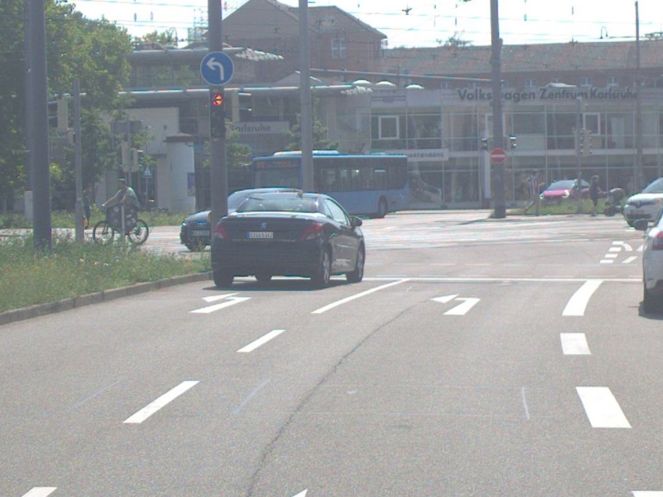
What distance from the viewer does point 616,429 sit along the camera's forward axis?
14.3m

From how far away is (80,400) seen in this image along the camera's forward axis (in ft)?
52.0

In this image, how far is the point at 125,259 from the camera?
31.4 meters

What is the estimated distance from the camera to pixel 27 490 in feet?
37.0

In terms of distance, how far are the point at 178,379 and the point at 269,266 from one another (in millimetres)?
15016

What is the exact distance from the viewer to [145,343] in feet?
69.4

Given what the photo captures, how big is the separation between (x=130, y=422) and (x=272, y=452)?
70.7 inches

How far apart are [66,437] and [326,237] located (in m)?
18.8

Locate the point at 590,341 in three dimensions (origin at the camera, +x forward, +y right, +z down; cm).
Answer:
(2176, 251, 89)

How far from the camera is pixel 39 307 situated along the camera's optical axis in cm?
2453

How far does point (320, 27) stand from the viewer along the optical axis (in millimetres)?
47020

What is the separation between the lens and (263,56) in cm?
3982

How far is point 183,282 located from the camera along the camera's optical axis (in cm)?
3248

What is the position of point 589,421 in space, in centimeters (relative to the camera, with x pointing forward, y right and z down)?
(1472, 169, 113)

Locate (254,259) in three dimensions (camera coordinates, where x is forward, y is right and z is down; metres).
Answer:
(32.41, -1.10, 0.16)

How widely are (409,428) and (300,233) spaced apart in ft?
58.8

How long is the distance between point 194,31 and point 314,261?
8.67 m

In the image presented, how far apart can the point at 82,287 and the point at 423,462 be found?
14.5 m
